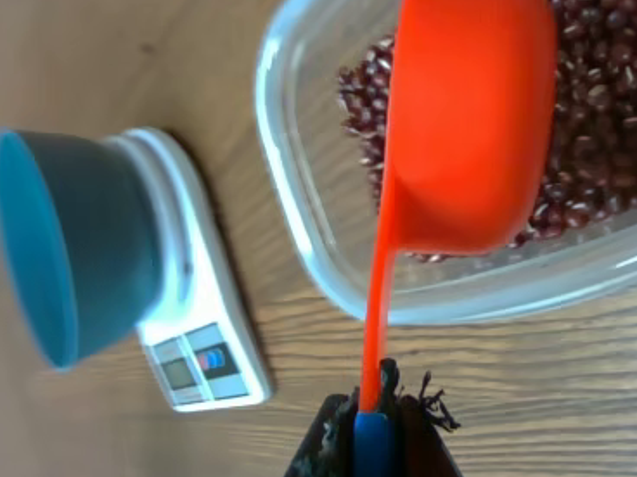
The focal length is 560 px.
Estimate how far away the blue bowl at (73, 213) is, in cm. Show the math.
Actual size: about 13.8 cm
Opposite edges: (51, 133), (107, 344)
Size in pixels = sqrt((107 - 51)^2 + (344 - 133)^2) = 218 px
Distance = focal length * actual size / size in pixels = 560 * 13.8 / 218 = 35.4 cm
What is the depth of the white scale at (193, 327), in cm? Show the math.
Actual size: about 21.2 cm
Opposite edges: (128, 131), (220, 406)
Size in pixels = sqrt((220 - 128)^2 + (406 - 131)^2) = 290 px
Distance = focal length * actual size / size in pixels = 560 * 21.2 / 290 = 40.9 cm
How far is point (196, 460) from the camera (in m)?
0.501
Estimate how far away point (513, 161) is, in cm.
9.7
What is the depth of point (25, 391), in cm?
100.6
